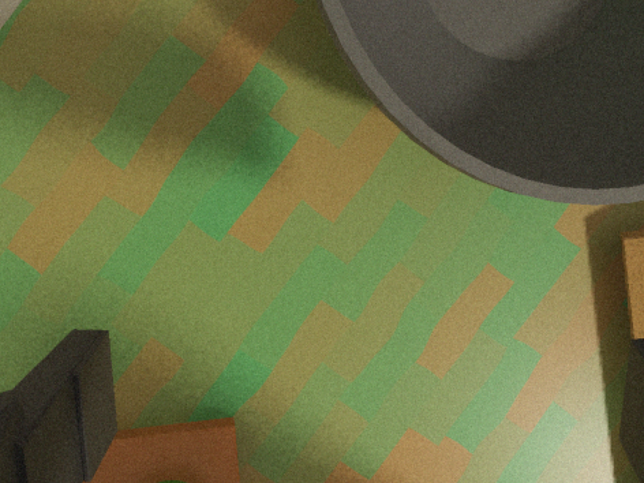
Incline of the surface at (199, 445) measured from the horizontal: 0 degrees
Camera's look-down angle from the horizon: 81 degrees
